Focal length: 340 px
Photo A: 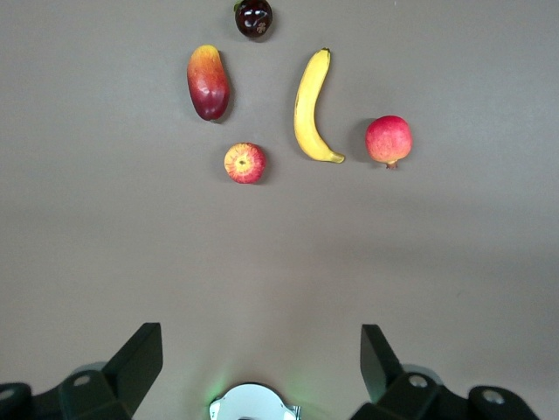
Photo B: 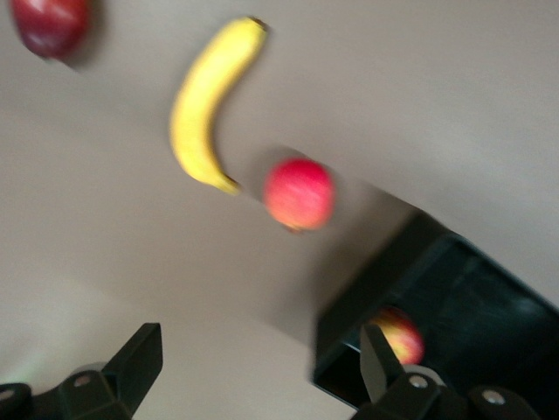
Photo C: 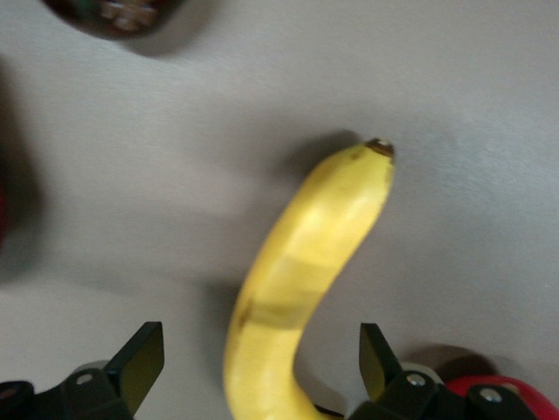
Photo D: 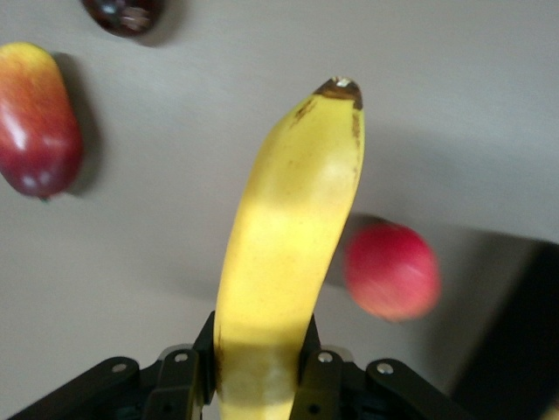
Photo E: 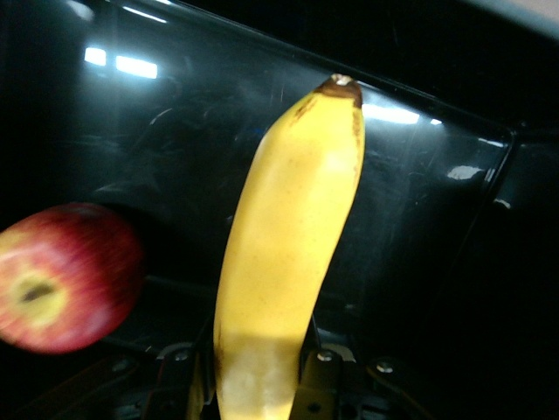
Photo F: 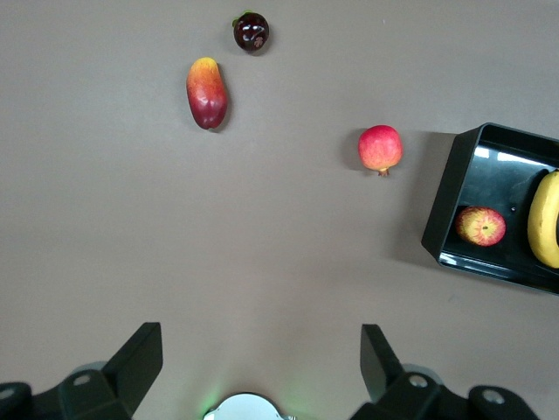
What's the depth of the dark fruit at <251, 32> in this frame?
22.2 inches
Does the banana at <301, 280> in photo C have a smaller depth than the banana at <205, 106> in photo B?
yes
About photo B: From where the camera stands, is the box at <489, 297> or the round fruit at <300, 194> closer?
the round fruit
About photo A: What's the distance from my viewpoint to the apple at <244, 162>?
22.5 inches
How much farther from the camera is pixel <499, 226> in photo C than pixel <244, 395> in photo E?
2.6 inches
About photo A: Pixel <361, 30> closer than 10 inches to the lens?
no
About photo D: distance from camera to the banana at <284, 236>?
4.3 inches
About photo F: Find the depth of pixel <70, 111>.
25.3 inches
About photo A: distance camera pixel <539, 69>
22.3 inches
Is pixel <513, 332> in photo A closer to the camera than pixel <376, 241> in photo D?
no
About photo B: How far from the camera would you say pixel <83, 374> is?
4.2 inches
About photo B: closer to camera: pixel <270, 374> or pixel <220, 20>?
pixel <220, 20>
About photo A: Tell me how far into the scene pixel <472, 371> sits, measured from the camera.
27.3 inches
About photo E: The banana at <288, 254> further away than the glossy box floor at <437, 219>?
no
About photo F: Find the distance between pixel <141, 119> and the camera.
25.3 inches
